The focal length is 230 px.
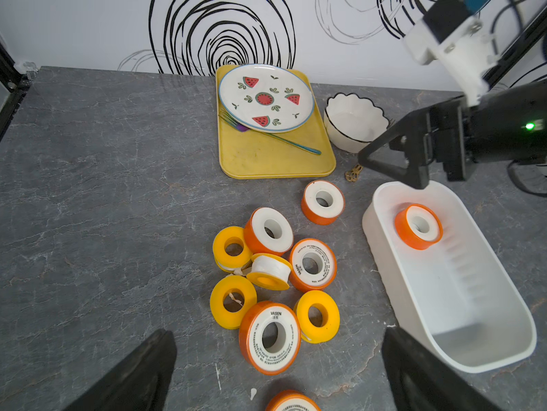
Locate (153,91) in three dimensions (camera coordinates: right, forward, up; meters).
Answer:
(-0.248, 0.483, 0.221)

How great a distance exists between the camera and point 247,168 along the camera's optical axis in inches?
16.46

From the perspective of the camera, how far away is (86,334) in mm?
270

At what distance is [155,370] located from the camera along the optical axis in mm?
80

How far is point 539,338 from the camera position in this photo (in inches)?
13.54

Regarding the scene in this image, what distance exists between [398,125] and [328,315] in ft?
0.74

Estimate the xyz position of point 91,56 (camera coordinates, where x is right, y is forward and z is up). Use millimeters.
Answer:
(-379, 487, 290)

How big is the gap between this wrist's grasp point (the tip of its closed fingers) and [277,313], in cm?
19.0

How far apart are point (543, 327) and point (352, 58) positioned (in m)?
0.62

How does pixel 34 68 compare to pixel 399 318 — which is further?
pixel 34 68

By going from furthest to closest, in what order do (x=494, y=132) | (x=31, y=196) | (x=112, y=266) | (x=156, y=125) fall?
(x=156, y=125)
(x=31, y=196)
(x=112, y=266)
(x=494, y=132)

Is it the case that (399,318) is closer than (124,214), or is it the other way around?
(399,318)

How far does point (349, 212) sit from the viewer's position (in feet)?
1.34

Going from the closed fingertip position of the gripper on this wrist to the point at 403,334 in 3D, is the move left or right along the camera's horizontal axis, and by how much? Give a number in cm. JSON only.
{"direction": "right", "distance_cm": 4.6}

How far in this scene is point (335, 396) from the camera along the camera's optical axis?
275 millimetres

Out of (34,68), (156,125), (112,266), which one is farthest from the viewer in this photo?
(34,68)

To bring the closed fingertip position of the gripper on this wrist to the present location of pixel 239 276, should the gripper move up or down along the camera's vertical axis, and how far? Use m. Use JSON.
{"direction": "down", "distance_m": 0.036}

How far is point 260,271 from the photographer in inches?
11.25

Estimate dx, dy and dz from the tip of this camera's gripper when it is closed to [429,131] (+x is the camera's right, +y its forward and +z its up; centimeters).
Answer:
(13.5, 10.5, 11.3)

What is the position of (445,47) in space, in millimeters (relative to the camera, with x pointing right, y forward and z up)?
(151, 199, 130)

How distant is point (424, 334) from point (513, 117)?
22.5cm

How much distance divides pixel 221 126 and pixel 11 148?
1.081 ft

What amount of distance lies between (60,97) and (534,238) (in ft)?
3.11

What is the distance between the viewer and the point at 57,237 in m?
0.32

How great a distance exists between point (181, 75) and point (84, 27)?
18.0 centimetres

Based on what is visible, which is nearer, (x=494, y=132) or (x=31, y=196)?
(x=494, y=132)

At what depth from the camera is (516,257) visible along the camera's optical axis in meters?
0.41
